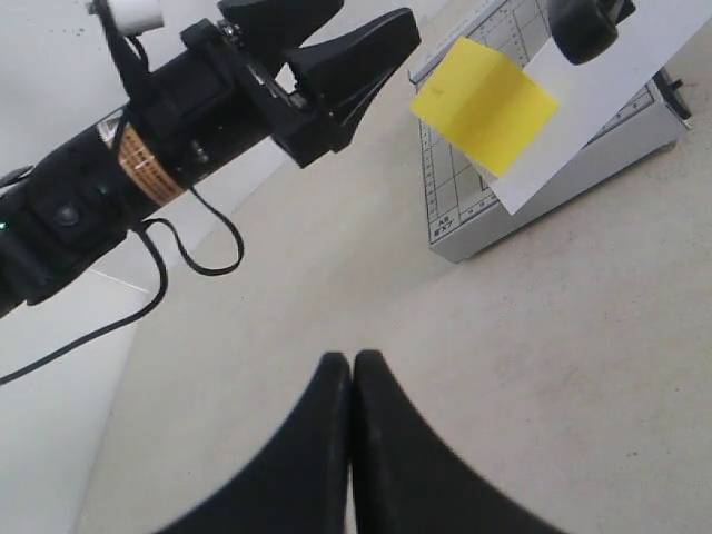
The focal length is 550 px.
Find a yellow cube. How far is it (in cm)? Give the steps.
Pixel: (484, 102)
Opposite edges: (437, 67), (531, 141)
Apparent size = sqrt((531 - 437)^2 + (141 - 67)^2) = 120 px
Physical size ≈ 8.3 cm
Distance from the camera = focal length * physical size / apparent size = 550 * 8.3 / 120 = 38.0 cm
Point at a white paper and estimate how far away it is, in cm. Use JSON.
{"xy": [606, 94], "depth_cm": 33.8}
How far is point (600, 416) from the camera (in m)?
0.297
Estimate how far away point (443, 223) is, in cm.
41.1
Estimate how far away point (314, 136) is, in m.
0.302
